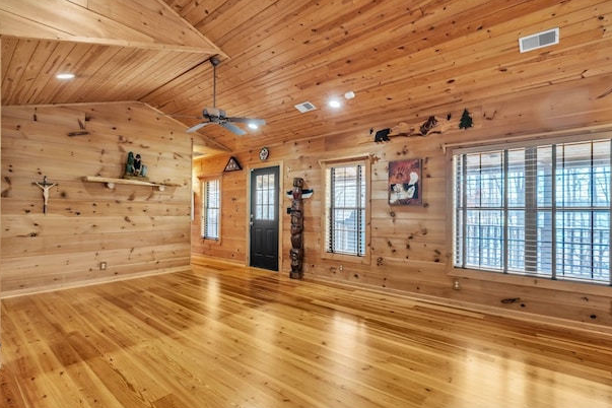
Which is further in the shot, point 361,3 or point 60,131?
point 60,131

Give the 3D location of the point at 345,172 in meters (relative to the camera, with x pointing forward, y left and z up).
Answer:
(5.25, -0.70, 0.56)

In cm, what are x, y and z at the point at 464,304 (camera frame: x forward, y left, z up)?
(387, -207, -132)

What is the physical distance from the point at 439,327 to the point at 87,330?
12.2 feet

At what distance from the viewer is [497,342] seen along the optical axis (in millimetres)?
2855

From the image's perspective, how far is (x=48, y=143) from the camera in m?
4.74

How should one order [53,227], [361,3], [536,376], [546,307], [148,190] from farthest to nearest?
[148,190], [53,227], [546,307], [361,3], [536,376]

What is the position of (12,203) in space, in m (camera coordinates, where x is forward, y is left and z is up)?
(4.44, 4.23, 0.01)

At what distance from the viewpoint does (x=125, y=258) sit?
553 cm

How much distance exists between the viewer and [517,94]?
3.53 m

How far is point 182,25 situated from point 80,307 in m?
3.70

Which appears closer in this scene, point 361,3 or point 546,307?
point 361,3

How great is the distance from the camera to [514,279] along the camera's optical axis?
3.55m

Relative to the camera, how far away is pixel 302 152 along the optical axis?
5.77 m

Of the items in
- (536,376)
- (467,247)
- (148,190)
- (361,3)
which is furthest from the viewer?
(148,190)

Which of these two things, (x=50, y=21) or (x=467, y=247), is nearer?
(x=50, y=21)

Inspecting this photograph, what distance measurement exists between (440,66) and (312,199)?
120 inches

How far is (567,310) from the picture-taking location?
324 cm

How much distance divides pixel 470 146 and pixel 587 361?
252cm

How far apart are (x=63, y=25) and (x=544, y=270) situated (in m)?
5.36

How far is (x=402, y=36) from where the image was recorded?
308cm

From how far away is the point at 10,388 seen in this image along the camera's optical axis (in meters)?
2.13

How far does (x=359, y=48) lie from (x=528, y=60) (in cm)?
174
